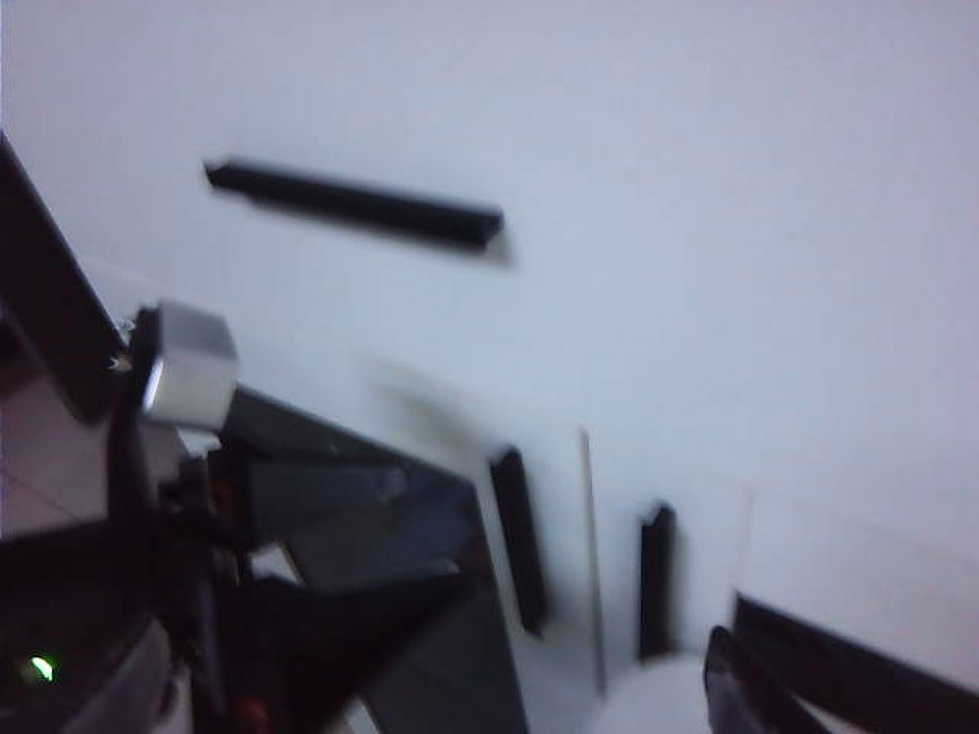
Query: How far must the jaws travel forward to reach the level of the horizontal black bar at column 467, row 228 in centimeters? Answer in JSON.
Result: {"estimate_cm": 16.4}
